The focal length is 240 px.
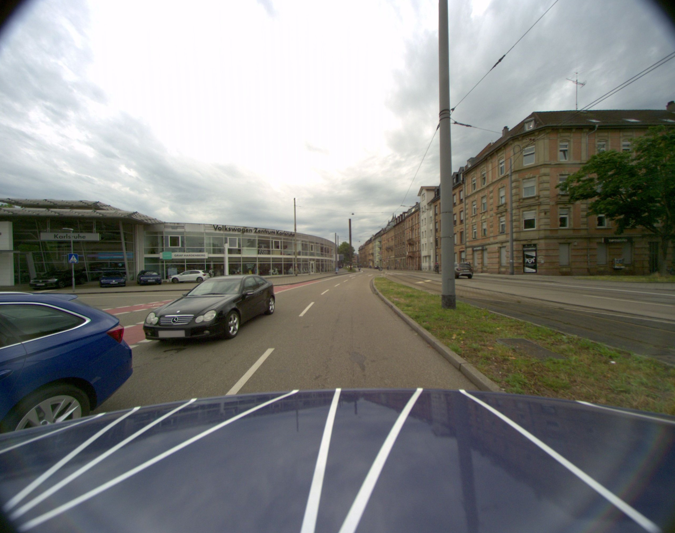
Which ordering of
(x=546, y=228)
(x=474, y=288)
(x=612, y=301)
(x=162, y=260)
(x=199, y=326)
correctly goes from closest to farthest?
1. (x=199, y=326)
2. (x=612, y=301)
3. (x=474, y=288)
4. (x=546, y=228)
5. (x=162, y=260)

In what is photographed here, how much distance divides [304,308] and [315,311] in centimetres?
91

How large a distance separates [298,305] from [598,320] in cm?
990

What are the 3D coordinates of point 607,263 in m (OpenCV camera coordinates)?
(28.54, -0.27, 25.42)

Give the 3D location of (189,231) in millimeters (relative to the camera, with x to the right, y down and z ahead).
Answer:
(-18366, -4270, 29889)

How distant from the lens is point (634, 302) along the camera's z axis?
971cm

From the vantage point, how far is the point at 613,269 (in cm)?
2520

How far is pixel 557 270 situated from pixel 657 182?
433 inches

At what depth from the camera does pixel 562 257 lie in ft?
83.2

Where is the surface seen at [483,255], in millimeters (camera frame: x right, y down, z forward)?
(20151, -1455, 33278)

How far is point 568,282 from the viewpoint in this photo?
18.5m

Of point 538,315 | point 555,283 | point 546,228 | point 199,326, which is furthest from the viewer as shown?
point 546,228

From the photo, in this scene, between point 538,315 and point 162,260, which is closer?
point 538,315

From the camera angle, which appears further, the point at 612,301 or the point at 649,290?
the point at 649,290

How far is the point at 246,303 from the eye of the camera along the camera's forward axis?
6.31m

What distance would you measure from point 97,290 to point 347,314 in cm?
2479

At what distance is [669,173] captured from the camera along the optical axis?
16792 mm

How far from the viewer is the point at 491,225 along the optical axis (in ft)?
93.2

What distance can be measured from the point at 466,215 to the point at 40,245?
2105 inches

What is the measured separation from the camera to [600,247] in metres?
25.5

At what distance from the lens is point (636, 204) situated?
17.8 meters

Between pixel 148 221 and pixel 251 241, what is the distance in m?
12.5

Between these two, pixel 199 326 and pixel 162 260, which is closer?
pixel 199 326
